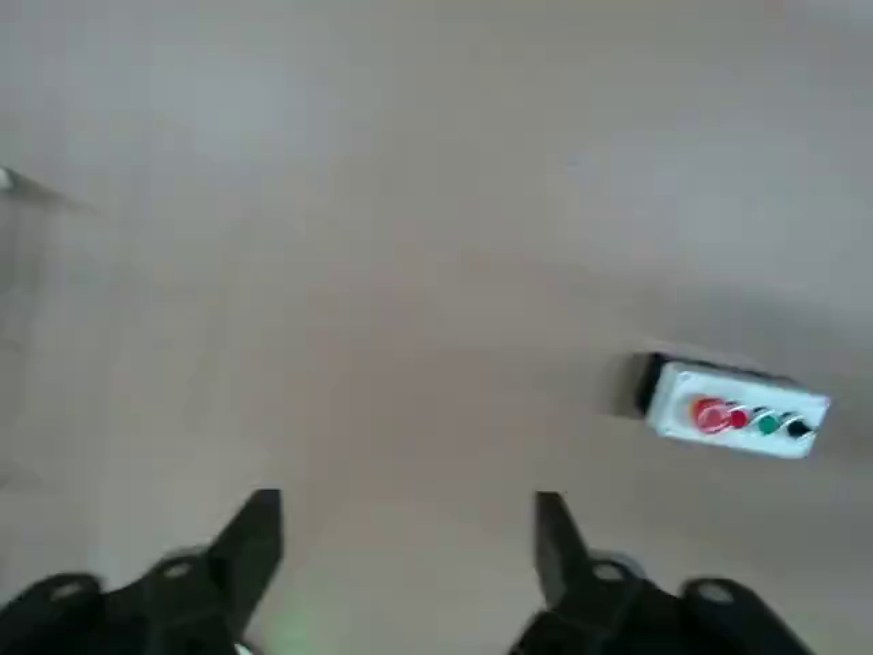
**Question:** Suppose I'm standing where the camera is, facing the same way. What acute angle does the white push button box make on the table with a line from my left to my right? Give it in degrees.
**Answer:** 12 degrees

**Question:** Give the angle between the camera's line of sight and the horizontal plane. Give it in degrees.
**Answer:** 75 degrees

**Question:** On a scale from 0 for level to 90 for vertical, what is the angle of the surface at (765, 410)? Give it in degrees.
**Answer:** 8 degrees

